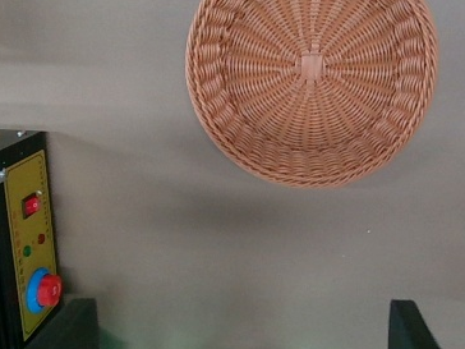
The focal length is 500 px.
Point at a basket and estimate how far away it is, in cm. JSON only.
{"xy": [313, 40], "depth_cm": 61.1}
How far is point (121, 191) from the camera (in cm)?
68.8
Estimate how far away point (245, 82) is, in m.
0.627
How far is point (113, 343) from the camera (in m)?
0.755
